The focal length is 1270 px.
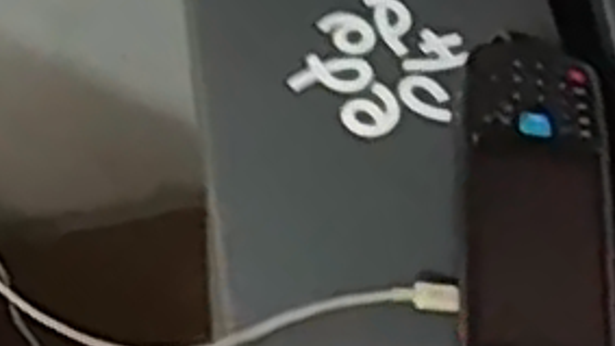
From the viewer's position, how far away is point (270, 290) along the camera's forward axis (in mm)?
620

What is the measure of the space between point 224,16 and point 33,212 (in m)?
0.53

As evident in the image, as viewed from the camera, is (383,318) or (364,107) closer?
(383,318)

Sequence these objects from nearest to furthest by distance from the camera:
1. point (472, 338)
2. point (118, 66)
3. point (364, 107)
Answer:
point (472, 338), point (364, 107), point (118, 66)

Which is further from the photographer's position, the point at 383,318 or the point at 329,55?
the point at 329,55

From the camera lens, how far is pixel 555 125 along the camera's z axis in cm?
55.9

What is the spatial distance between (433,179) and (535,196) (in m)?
0.07

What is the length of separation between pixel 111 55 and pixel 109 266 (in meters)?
0.24

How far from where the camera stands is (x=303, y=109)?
60.1 centimetres

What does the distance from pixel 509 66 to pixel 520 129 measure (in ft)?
0.11

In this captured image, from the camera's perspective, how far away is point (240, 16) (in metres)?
0.61

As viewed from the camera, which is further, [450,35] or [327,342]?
[450,35]

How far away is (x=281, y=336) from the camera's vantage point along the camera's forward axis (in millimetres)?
536

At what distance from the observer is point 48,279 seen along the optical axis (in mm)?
1112

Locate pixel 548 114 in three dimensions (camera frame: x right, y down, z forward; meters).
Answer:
(0.107, -0.026, 0.559)

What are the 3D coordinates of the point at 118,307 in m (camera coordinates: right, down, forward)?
(-0.165, 0.117, 1.124)

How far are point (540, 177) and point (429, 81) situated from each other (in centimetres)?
8.0

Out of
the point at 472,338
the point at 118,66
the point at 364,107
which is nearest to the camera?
the point at 472,338

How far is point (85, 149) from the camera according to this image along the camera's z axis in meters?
1.06

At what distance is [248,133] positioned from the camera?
60.8 cm

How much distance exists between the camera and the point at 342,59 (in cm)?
60.9

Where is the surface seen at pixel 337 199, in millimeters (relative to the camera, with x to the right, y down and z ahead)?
(15, 12, 610)

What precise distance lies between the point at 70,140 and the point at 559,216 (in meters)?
0.60
